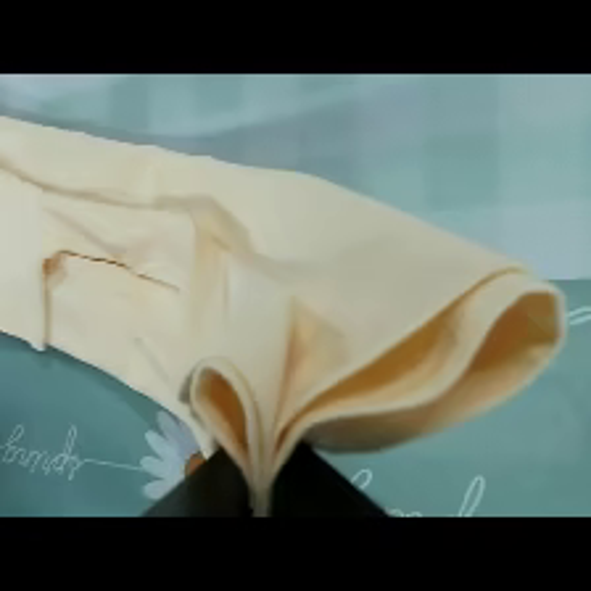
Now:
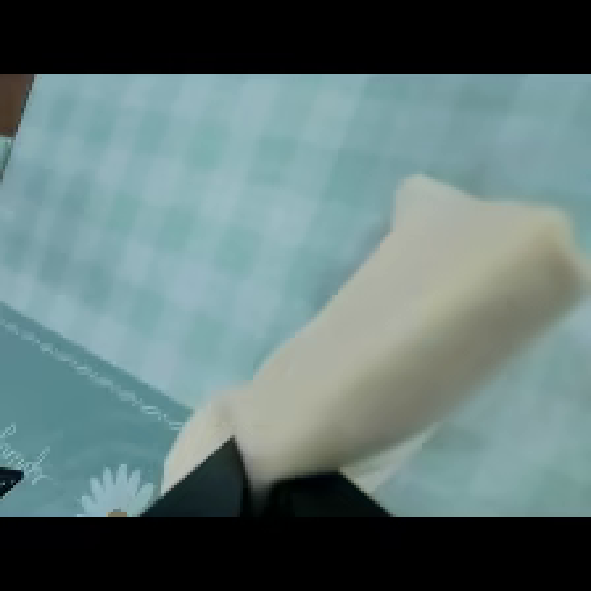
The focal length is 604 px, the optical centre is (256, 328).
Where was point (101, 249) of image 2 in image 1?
out of view
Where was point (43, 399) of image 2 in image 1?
out of view
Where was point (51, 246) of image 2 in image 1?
out of view
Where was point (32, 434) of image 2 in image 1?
out of view
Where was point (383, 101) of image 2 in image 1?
out of view
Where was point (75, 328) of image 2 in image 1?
out of view
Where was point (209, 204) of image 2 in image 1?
out of view
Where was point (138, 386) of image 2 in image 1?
out of view
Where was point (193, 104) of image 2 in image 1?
out of view
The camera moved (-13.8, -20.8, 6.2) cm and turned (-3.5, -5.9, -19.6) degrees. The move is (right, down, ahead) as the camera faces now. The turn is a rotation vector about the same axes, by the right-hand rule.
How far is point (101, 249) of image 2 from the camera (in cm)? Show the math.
Match in image 1: out of view, so can't triangulate
Depth ≈ 63.2 cm
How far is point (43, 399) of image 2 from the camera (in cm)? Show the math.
Match in image 1: out of view, so can't triangulate
Depth ≈ 65.6 cm
